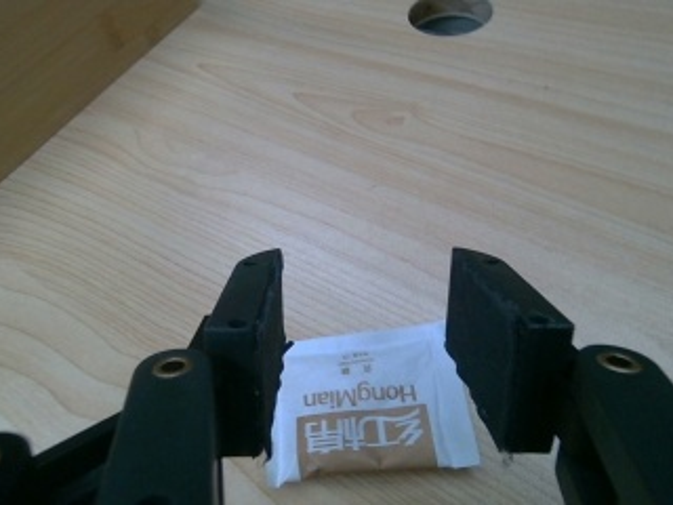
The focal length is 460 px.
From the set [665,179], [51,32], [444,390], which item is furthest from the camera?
[51,32]

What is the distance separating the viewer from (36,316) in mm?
199

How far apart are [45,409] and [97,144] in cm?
15.0

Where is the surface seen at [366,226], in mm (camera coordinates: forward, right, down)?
(202, 13, -12)

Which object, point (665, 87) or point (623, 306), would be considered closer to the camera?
point (623, 306)

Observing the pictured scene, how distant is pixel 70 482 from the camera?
6.1 centimetres

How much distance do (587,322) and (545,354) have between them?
11.1 cm

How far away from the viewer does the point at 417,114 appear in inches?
9.23

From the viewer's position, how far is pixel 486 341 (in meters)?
0.083

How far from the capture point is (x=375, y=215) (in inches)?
8.03

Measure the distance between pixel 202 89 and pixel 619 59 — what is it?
0.749 ft

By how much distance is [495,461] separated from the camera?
146 mm

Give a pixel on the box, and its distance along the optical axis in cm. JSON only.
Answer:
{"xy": [11, 95], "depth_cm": 24.1}

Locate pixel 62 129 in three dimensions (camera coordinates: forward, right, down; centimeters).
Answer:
(27.0, -16.5, -7.4)

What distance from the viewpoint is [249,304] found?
0.079m

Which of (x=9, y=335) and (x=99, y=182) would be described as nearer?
(x=9, y=335)

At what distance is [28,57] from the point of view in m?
0.241

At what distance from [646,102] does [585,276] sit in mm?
105
